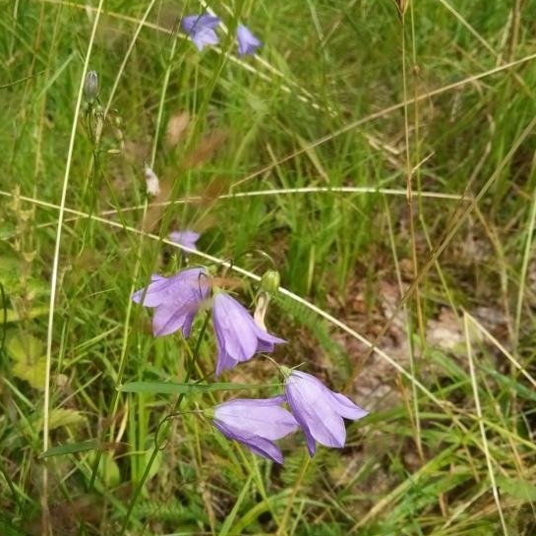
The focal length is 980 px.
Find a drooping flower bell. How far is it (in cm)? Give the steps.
Location: (256, 424)
Edge pixels: (213, 412), (293, 432)
Span in the image = sqrt((293 - 213)^2 + (432 - 412)^2) = 82 px
Actual span ≈ 2.0 cm
Depth = focal length * actual span / span in the image = 980 * 2.0 / 82 = 23.9 cm
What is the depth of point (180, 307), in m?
0.248
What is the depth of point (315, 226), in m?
0.407
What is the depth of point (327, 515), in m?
0.343
